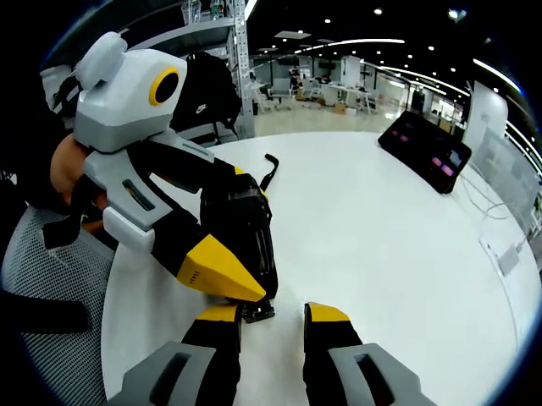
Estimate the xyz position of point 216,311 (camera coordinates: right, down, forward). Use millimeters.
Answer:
(-32, 54, 87)

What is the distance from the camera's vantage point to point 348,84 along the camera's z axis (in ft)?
12.346

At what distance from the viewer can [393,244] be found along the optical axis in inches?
7.18

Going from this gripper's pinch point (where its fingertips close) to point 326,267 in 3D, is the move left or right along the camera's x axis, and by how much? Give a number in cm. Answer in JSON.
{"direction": "right", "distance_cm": 5.1}

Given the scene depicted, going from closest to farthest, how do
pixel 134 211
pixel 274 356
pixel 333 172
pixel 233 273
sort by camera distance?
1. pixel 134 211
2. pixel 233 273
3. pixel 274 356
4. pixel 333 172

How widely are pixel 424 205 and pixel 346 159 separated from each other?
7.04 inches

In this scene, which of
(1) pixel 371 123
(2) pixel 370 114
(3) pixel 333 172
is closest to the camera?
(3) pixel 333 172

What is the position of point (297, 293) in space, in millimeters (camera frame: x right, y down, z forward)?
(23, 73, 157)

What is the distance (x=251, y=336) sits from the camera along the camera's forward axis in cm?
12.8

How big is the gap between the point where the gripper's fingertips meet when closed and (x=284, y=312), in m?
0.032

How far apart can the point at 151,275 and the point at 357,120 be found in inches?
159.18

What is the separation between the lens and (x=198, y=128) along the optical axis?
0.862 metres

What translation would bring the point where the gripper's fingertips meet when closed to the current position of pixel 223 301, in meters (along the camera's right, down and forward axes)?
(-0.052, 0.021, 0.028)

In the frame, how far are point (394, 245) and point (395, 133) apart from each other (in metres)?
0.345

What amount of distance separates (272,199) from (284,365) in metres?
0.210

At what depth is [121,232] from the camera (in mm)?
65

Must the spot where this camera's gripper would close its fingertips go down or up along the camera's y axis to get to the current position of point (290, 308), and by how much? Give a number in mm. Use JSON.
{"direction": "down", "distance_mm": 23}

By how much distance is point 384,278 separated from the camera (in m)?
0.155

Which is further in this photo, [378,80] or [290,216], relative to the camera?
[378,80]

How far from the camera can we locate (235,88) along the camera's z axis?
2.753 ft

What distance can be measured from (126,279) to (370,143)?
572 mm

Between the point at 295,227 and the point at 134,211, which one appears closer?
the point at 134,211

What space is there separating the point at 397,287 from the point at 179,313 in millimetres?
225

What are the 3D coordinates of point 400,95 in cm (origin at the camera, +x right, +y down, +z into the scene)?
(347.9, -330.4, 314.1)

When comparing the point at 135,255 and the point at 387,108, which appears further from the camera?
the point at 387,108

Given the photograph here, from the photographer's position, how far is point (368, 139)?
1.353ft

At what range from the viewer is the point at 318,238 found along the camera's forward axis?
201 mm
